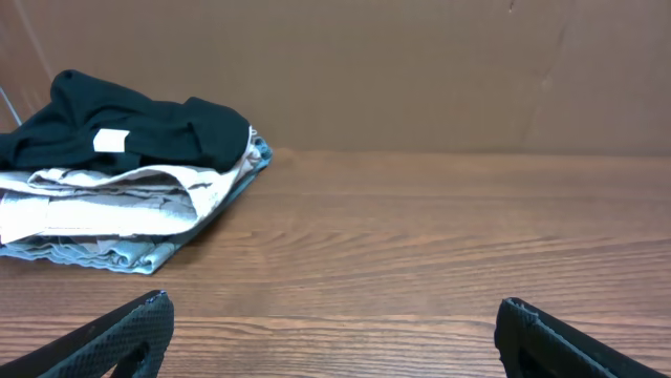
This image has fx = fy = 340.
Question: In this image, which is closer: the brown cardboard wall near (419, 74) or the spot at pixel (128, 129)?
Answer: spot at pixel (128, 129)

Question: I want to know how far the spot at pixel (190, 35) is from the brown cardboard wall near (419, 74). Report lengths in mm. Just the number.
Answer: 362

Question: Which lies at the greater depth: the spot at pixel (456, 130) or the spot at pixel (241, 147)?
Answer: spot at pixel (456, 130)

